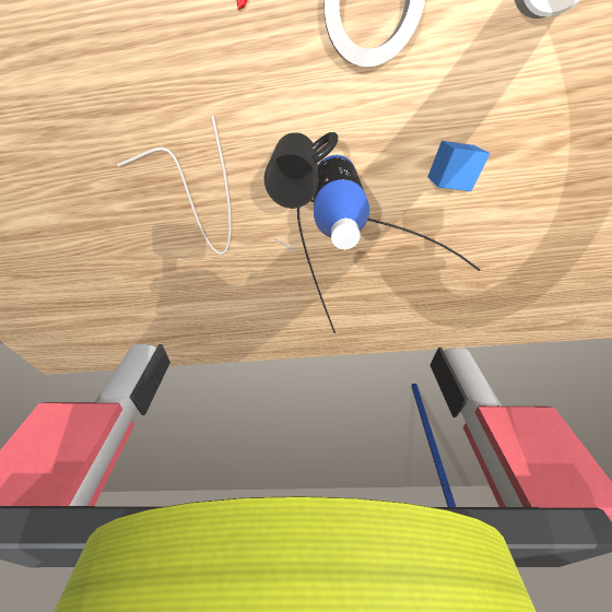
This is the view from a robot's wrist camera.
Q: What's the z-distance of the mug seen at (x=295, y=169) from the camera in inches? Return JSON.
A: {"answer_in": 16.7}
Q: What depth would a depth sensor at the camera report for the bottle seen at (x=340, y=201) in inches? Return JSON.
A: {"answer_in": 12.0}
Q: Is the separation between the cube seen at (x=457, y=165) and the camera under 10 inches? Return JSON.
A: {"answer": false}
